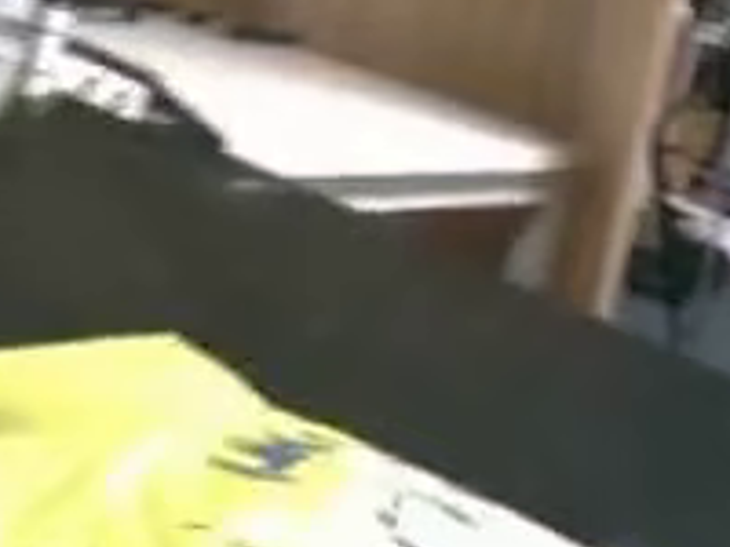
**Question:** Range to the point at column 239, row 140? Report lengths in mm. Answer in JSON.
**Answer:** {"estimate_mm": 1117}

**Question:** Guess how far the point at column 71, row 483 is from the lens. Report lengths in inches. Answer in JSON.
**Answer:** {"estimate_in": 14.4}

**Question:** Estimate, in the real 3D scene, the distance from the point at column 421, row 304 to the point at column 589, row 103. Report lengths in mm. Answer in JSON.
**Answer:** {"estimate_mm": 898}

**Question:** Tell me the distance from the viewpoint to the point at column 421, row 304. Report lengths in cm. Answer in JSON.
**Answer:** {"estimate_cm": 71.1}

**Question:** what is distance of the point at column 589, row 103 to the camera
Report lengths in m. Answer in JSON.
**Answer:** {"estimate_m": 1.543}

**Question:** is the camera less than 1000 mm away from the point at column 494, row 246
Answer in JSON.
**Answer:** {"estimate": false}

